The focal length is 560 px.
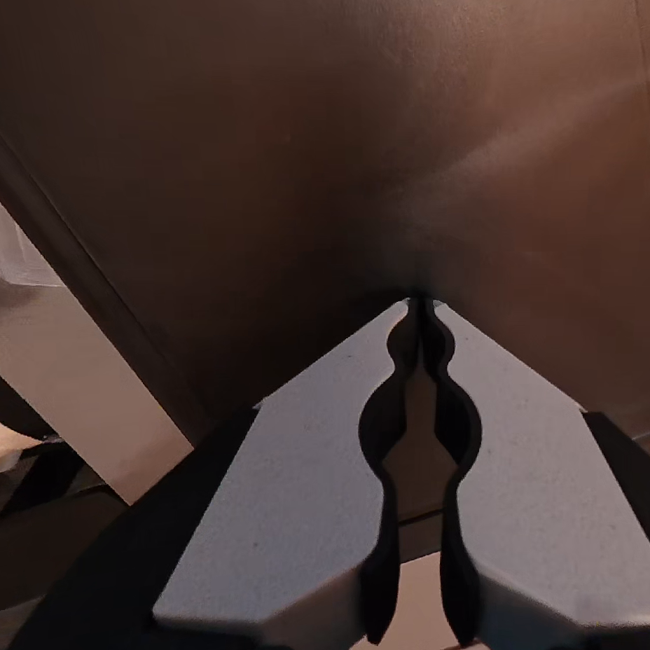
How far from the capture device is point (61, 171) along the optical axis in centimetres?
14.5

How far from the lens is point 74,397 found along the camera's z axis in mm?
450

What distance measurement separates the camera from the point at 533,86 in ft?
0.411

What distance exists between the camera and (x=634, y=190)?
133 mm

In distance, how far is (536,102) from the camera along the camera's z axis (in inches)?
4.98

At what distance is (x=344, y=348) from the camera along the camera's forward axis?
0.364 feet

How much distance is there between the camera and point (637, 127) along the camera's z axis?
0.416 feet

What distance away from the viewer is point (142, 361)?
169mm
